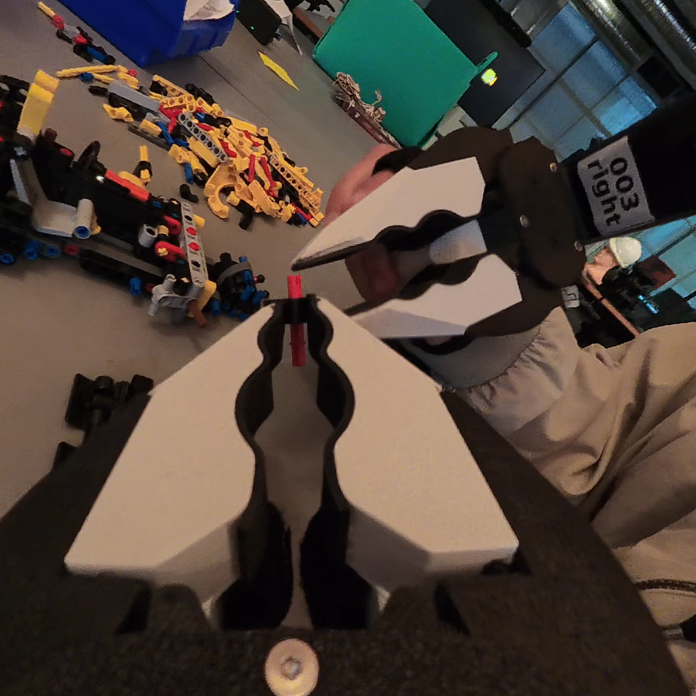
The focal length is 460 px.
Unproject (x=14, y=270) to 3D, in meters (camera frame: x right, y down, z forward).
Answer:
(-0.151, -0.035, 0.191)

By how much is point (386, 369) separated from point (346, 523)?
41 millimetres

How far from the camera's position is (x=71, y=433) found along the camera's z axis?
0.165 meters

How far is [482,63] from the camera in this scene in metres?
1.269

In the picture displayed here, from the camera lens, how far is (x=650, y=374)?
0.395 meters

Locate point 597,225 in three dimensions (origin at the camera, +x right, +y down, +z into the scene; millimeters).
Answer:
(119, -60, 239)

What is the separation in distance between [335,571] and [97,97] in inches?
14.64

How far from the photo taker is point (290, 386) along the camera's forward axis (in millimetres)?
278

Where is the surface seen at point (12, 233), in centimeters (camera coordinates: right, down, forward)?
(-14.4, -4.9, 18.1)

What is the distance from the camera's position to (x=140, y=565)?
6.1 cm

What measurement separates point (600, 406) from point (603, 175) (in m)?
0.216

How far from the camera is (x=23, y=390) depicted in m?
0.161

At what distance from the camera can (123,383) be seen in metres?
0.187

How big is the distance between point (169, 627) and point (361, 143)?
1.017 metres

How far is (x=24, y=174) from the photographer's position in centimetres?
18.4

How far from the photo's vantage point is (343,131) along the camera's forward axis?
0.914 m
